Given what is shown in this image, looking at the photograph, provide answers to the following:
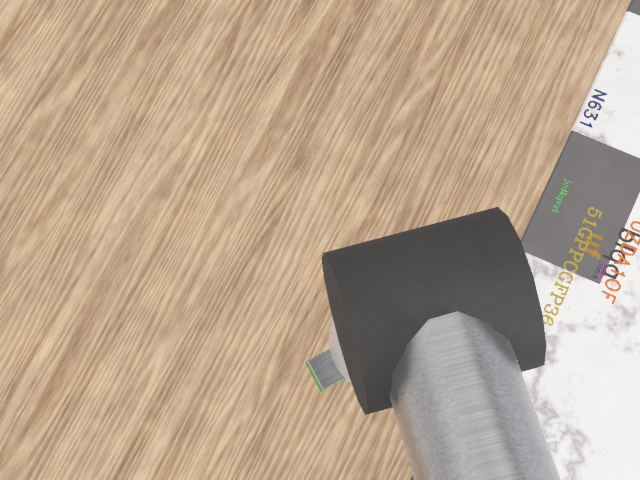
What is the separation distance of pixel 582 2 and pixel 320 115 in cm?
45.2

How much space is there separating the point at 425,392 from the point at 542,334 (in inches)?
2.59

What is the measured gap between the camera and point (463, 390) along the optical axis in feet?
2.145

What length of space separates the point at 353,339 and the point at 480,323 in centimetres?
5.7

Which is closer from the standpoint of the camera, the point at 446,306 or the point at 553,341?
the point at 446,306

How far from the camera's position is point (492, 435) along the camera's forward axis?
639mm

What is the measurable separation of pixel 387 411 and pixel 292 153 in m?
0.422

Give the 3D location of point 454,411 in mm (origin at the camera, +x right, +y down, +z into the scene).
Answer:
(57, 73, 649)

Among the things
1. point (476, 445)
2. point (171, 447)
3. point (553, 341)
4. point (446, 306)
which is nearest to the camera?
point (476, 445)

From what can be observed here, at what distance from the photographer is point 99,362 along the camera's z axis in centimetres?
217.2

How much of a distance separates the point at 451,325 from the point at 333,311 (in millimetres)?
82

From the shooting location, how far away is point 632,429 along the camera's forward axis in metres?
1.188

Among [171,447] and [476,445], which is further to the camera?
[171,447]

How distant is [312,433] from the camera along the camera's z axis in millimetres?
2130

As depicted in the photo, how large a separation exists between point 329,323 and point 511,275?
1.512 metres

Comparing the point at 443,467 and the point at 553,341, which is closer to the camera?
the point at 443,467

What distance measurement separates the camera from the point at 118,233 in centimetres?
224.6

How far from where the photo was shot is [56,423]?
213.9cm

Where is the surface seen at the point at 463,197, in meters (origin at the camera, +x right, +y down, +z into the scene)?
(0.212, -0.063, 2.262)

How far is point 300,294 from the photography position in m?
2.207

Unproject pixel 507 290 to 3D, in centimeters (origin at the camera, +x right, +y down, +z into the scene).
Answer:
(8.4, 2.3, 68.2)

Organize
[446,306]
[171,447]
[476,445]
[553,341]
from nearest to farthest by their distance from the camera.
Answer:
1. [476,445]
2. [446,306]
3. [553,341]
4. [171,447]

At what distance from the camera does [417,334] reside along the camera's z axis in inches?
26.69
